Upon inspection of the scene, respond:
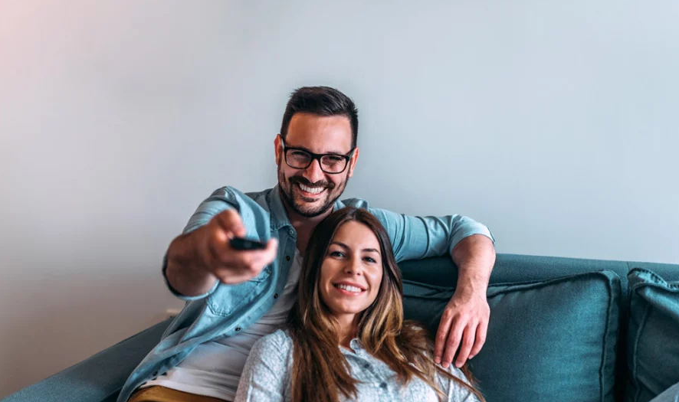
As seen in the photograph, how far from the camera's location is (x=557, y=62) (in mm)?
1638

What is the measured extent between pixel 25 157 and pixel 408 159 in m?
1.43

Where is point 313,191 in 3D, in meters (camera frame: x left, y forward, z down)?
(0.07, 1.47, -0.02)

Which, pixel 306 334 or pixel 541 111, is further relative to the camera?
pixel 541 111

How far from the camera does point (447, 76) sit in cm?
173

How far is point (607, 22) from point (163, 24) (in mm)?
1428

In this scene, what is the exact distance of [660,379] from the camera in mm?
1194

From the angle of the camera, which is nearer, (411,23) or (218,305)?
(218,305)

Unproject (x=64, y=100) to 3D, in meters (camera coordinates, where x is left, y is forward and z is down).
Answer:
(1.00, 2.07, -0.36)

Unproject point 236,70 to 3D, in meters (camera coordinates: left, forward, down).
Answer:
(0.35, 1.91, -0.44)

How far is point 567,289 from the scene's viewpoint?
1.29 meters

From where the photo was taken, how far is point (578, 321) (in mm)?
1263

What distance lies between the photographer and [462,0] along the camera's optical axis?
170 cm

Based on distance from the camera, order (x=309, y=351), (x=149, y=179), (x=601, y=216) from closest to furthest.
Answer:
(x=309, y=351)
(x=601, y=216)
(x=149, y=179)

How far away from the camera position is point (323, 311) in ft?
4.29

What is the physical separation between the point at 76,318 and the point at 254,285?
3.60 ft

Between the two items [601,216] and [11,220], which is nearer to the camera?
[601,216]

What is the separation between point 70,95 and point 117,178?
1.14ft

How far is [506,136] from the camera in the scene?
1.69 meters

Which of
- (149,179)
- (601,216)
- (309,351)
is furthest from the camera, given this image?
(149,179)

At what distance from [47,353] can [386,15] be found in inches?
71.4

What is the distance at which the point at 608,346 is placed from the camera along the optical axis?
1.28 meters

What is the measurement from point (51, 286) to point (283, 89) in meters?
1.18
